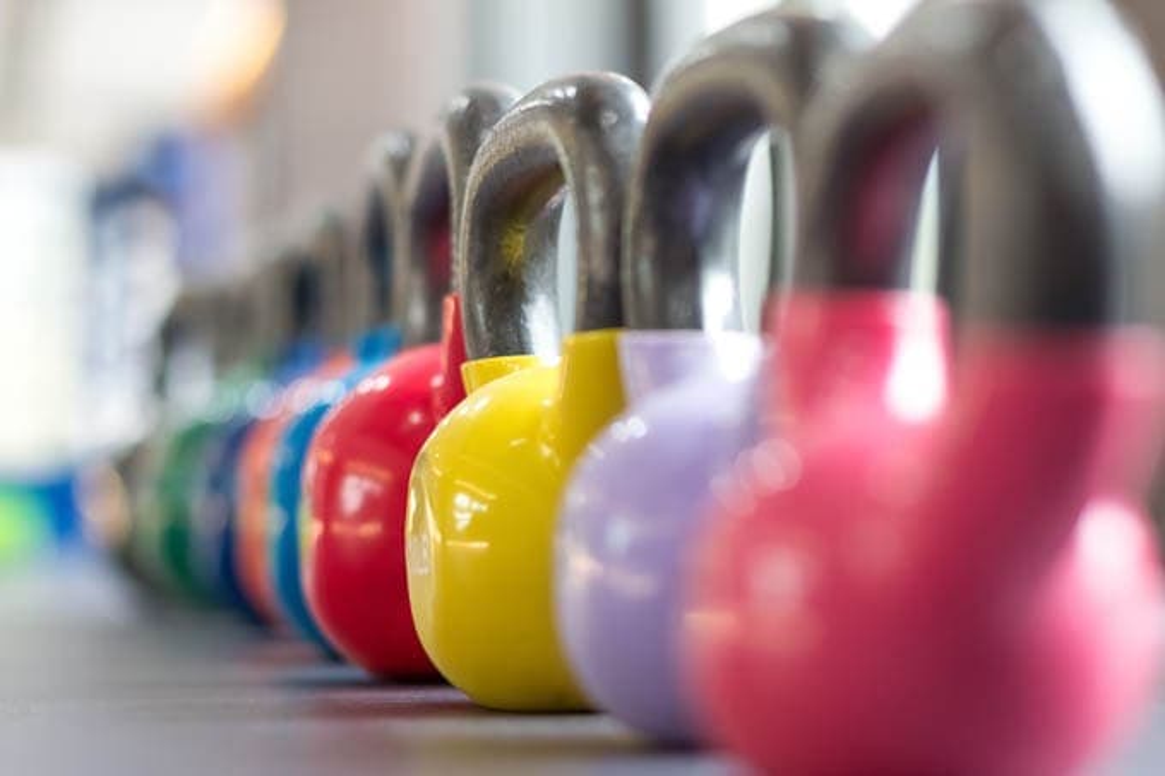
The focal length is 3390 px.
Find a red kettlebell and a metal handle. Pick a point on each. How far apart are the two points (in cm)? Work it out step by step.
Red kettlebell: pixel (393, 420), depth ≈ 152.0 cm
Metal handle: pixel (525, 187), depth ≈ 142.0 cm
Difference in the image plane ≈ 11.6 cm
Depth difference = 152.0 - 142.0 = 10.0 cm
Distance = √(difference in the image plane² + depth difference²) = √(11.6² + 10.0²) = 15.3 cm
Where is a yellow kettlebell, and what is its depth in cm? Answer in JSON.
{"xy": [523, 393], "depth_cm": 136.4}
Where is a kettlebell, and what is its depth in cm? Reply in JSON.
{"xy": [679, 360], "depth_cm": 122.7}
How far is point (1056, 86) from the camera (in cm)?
101.4
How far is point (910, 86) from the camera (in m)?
1.06
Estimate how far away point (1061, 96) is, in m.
1.01
